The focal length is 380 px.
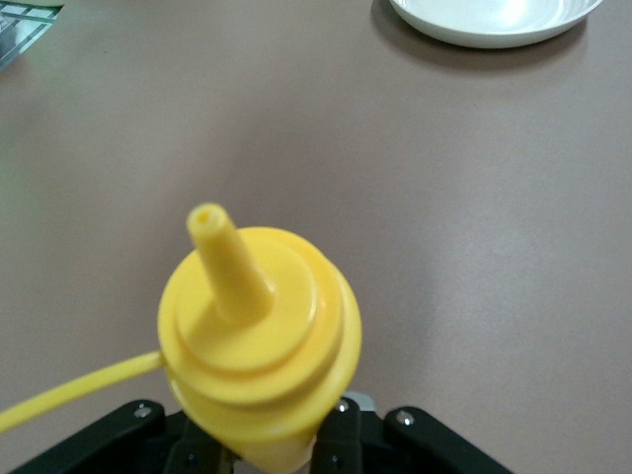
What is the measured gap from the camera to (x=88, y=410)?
21.4 centimetres

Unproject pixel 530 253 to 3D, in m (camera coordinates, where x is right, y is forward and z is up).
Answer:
(0.131, 0.234, -0.009)

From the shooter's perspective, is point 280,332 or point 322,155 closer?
point 280,332

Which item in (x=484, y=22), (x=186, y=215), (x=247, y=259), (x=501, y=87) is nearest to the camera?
(x=247, y=259)

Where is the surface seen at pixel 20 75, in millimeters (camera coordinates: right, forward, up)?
(-300, 382, 164)

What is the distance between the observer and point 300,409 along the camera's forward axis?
0.088 metres

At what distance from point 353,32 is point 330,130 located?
0.130m

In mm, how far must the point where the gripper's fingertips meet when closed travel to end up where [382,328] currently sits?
74

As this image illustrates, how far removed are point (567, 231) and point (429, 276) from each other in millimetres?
94

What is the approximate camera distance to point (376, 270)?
23.8 cm

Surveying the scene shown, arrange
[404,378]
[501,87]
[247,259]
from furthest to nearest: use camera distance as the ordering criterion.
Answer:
[501,87]
[404,378]
[247,259]

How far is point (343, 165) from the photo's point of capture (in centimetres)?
28.1

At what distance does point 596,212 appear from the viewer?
24.3 centimetres

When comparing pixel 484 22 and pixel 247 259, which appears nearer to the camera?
pixel 247 259

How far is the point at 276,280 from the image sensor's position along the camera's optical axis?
8.5cm

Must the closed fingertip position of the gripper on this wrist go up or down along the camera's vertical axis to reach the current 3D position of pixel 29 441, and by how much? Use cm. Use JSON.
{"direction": "down", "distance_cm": 5.2}

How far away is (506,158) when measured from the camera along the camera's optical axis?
0.271m

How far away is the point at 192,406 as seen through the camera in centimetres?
8.8

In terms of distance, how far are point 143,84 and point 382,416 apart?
0.345 m

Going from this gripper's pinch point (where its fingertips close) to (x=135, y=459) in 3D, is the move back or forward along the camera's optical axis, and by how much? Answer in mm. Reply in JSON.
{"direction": "back", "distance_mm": 64}

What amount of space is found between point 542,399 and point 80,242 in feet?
1.006

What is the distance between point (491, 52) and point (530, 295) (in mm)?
222

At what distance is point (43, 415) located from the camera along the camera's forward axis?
21.4 centimetres

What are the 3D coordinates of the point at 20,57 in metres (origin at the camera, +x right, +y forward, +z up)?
(-0.312, 0.397, 0.189)

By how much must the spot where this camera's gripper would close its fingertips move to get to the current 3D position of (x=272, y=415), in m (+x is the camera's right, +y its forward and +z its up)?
(0.000, -0.077, 0.019)

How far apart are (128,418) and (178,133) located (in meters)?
0.258

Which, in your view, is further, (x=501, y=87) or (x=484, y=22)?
(x=484, y=22)
